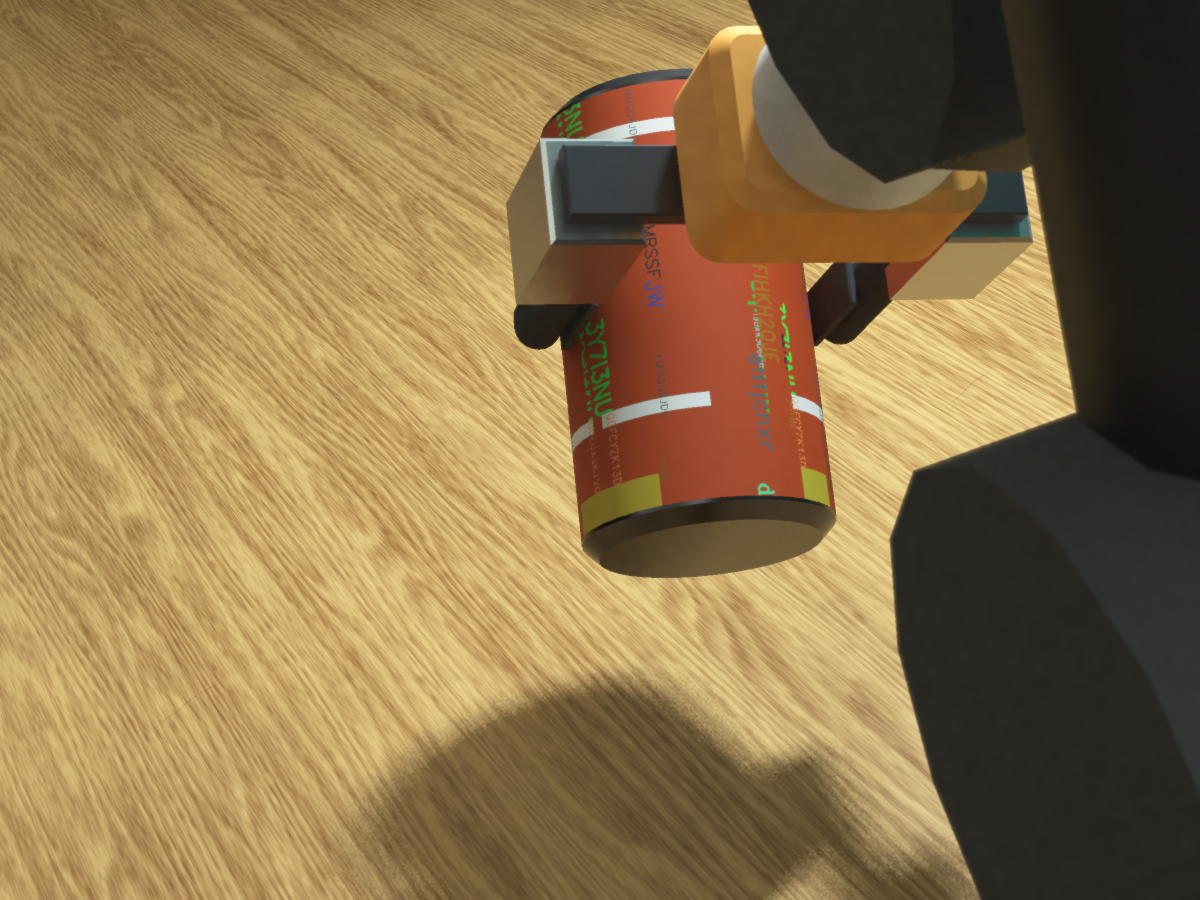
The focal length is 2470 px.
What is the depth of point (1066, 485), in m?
0.310
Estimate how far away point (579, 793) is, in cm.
68.0
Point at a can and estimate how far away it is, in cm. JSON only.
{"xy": [691, 389], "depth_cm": 61.2}
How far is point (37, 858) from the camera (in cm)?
70.9
